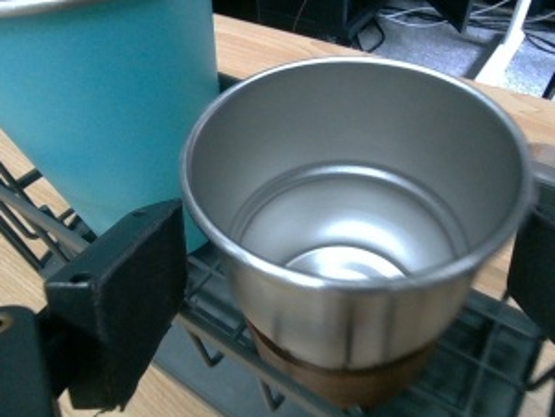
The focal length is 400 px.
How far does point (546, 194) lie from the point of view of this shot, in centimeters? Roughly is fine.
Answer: 10cm
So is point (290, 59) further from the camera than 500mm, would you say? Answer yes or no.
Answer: no
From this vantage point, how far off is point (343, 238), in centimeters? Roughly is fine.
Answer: 14cm
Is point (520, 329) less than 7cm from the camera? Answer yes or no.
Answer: no
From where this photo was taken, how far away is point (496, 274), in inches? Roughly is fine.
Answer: 8in
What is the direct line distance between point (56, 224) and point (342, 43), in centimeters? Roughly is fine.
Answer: 158cm
